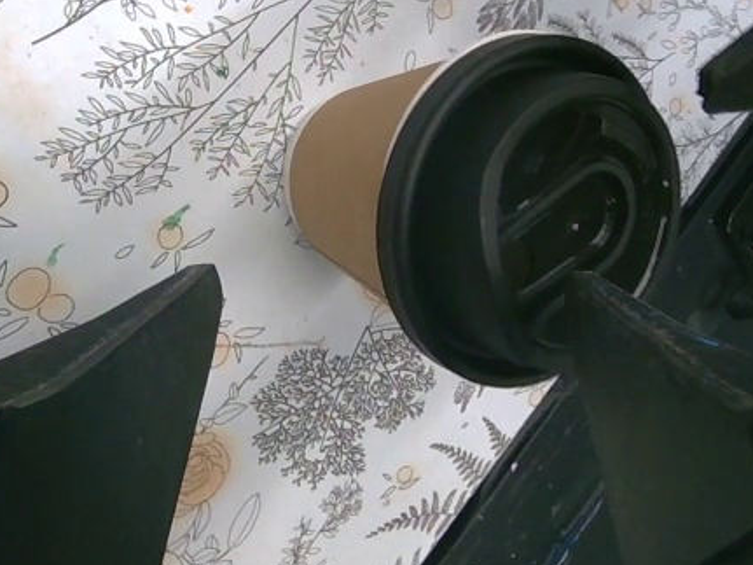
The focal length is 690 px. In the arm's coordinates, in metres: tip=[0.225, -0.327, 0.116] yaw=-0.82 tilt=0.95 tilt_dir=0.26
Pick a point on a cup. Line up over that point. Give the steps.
Cup: at (350, 196)
Where the gripper would land: (387, 284)
Offset right in the picture ≈ 0.004 m
Offset up in the picture ≈ 0.017 m
Picture right, in the arm's axes = (cos(yaw), sin(yaw)) = (cos(-0.82), sin(-0.82)) = (0.682, -0.731)
Picture up, in the arm's axes = (-sin(yaw), cos(yaw)) = (0.731, 0.682)
Move = offset right × picture right + offset up × picture up = 0.004 × (0.682, -0.731) + 0.017 × (0.731, 0.682) = (0.015, 0.009) m
New position = tip + move = (0.225, -0.327) + (0.015, 0.009) = (0.240, -0.318) m
Distance to move = √(0.015² + 0.009²) = 0.017 m
Lined up to begin with (within 0.02 m)? 0.017 < 0.02, so yes
